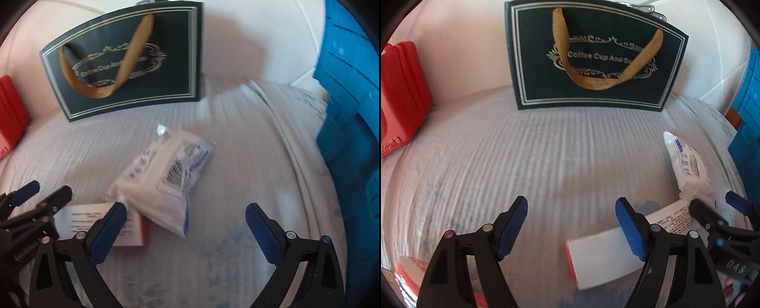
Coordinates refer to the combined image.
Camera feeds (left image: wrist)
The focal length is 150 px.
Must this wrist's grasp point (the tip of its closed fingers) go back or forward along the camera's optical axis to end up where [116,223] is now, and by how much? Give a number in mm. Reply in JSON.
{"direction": "back", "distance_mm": 43}

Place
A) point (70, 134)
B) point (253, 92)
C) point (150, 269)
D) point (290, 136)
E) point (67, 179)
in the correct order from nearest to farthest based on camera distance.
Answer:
point (150, 269) < point (67, 179) < point (290, 136) < point (70, 134) < point (253, 92)

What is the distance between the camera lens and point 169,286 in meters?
0.090

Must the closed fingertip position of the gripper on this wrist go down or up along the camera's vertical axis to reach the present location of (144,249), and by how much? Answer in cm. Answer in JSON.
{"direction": "down", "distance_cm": 4.3}

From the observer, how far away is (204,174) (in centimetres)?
15.6

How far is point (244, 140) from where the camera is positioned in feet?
0.609

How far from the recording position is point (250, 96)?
0.835 ft

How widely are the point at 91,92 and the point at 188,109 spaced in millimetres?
172

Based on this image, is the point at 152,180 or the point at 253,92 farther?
the point at 253,92

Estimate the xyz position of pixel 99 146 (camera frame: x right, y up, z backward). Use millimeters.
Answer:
(-128, 23, -187)

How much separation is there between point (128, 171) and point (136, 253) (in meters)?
0.078

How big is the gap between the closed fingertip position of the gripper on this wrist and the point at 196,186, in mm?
24

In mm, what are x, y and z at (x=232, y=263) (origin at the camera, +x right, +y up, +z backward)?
(40, -90, -101)

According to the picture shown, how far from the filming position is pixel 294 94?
29.8cm

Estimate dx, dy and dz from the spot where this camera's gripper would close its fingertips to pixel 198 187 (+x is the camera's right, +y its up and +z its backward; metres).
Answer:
(0.011, 0.010, -0.018)

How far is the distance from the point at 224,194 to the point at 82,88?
26.7 cm

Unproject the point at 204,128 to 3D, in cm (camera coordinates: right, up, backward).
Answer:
(2.5, 4.7, -20.1)

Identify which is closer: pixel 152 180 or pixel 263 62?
pixel 152 180

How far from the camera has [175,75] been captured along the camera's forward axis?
20.1 cm

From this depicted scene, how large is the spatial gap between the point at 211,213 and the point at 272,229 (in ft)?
0.224

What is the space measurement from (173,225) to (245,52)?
0.400m

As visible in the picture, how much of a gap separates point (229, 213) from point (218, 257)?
0.144 feet

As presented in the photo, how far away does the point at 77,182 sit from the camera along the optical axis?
0.496 ft

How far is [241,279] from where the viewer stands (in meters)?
0.090

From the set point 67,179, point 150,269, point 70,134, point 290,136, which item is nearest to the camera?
point 150,269

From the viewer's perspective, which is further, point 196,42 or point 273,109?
point 273,109

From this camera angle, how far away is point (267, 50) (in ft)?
0.848
